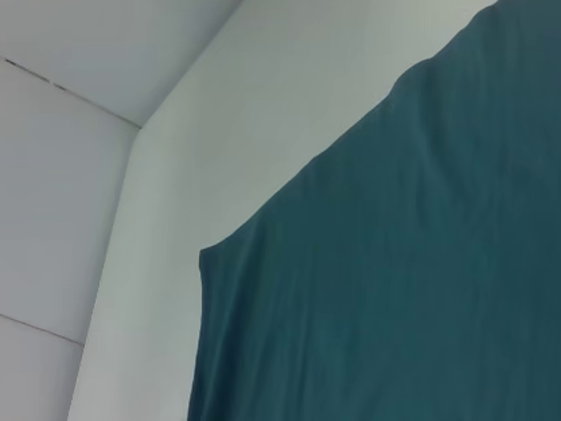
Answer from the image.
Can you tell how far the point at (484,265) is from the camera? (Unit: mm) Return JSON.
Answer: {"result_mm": 457}
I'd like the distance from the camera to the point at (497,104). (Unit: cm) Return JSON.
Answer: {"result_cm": 51.0}
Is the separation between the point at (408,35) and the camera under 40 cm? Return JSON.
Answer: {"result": false}
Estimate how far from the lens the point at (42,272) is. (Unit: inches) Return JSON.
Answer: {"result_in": 44.5}
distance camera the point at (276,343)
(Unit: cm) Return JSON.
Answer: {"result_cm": 62.9}
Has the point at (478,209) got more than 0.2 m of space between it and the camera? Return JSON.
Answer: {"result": true}
